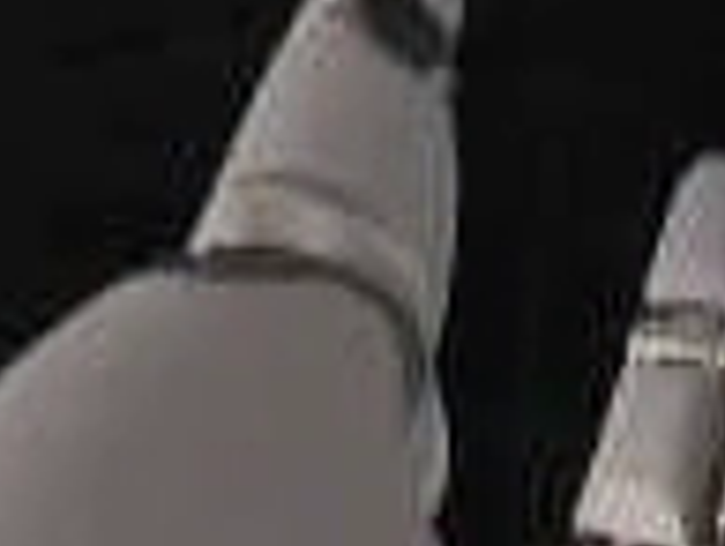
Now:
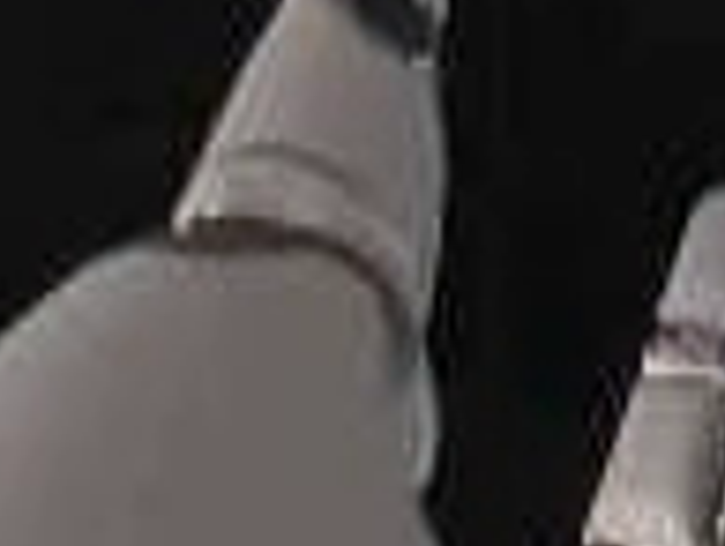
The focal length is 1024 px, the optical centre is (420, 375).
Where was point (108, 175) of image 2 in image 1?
[157, 86]
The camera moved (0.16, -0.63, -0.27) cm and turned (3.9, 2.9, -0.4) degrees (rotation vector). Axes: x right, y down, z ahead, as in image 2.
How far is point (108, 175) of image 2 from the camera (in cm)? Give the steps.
Match in image 1: (157, 86)
Lens distortion: too large to triangulate
Depth ~ 97.7 cm
